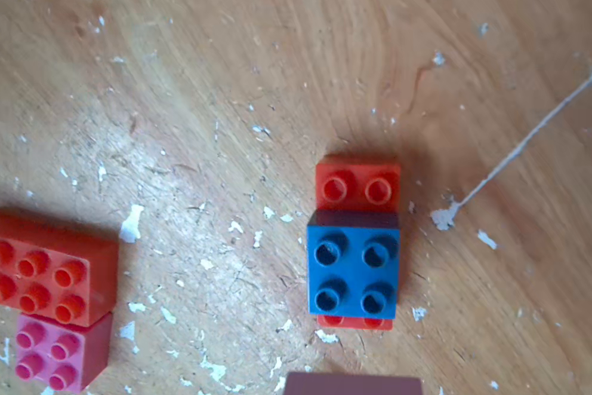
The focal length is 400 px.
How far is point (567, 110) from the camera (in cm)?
15.4
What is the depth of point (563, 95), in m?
0.153
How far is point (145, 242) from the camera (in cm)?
18.6
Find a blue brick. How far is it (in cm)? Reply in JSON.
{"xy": [352, 241], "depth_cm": 13.6}
